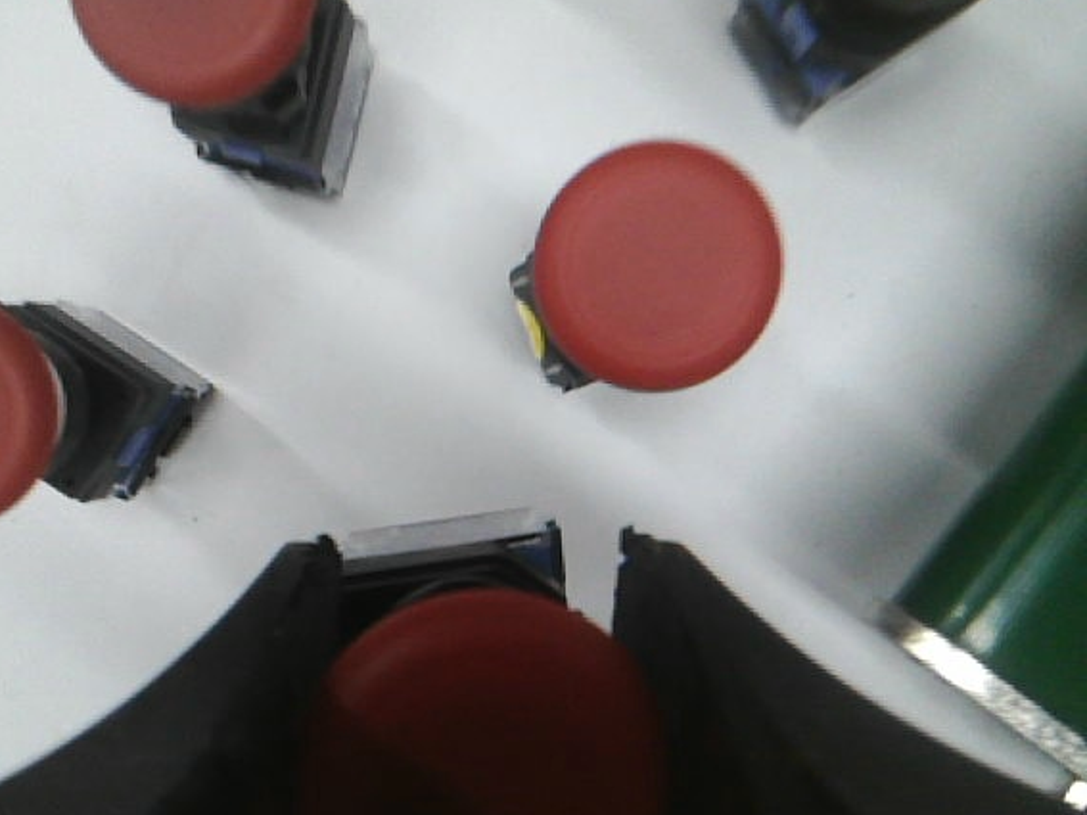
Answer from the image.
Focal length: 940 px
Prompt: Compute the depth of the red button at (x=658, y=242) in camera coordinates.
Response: It's about 14.5 cm away.

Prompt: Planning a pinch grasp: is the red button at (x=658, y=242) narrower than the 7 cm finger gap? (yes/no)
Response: yes

